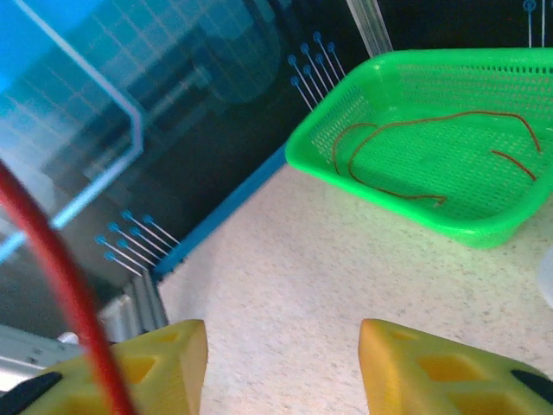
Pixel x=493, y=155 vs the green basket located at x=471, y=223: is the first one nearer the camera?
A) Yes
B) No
B
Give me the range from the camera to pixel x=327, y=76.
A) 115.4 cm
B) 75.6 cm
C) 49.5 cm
B
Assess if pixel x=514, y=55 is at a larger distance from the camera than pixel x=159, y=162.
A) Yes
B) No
B
